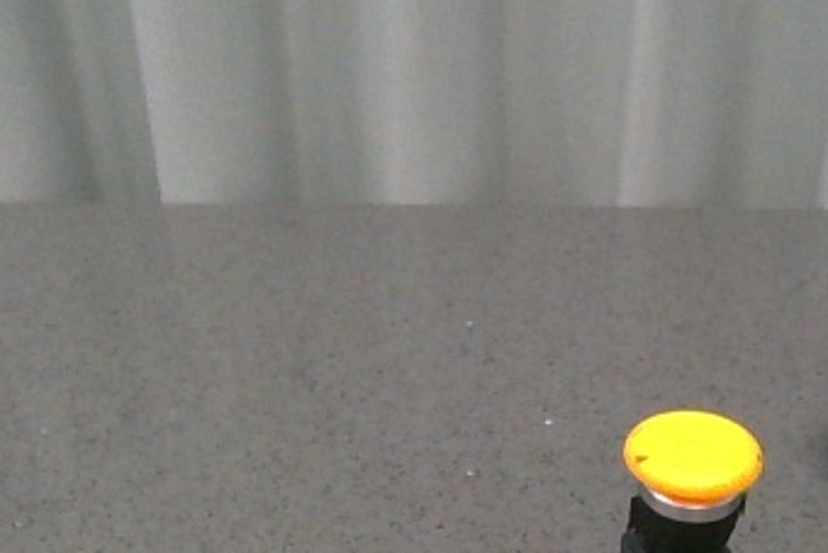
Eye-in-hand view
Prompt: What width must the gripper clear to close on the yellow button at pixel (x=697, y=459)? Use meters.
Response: 0.04 meters, roughly.

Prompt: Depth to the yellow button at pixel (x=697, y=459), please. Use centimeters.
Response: It's 27 centimeters away.

